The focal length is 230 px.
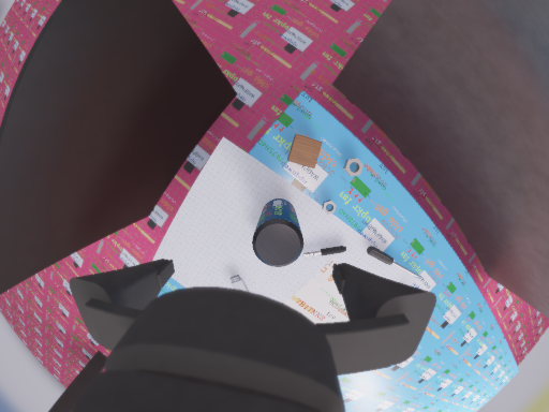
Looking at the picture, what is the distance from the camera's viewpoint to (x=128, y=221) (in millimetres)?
891

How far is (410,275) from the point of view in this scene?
1.244ft

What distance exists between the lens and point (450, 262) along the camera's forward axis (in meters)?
0.37

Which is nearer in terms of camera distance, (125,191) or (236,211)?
(236,211)

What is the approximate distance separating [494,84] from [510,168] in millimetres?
288

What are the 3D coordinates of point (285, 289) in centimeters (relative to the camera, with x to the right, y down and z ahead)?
(2.0, 14.5, 38.8)

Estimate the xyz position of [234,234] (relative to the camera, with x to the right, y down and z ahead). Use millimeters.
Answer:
(-65, 46, 371)

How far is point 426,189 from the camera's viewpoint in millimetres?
1056

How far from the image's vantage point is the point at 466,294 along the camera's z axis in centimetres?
39.0

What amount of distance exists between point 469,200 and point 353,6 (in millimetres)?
1138

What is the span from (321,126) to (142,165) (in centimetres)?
63.9

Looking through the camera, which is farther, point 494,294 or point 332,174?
point 494,294

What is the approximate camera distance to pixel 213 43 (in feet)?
3.09

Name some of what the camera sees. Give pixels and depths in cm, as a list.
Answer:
- plug (327,251): 36.1 cm
- screwdriver (387,259): 35.8 cm
- nut (331,210): 34.9 cm
- can (278,234): 22.9 cm
- cube (305,151): 30.6 cm

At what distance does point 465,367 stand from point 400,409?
0.862ft

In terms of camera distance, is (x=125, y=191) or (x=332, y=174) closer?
(x=332, y=174)

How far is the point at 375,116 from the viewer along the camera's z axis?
92.9cm

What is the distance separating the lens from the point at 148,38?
0.32m
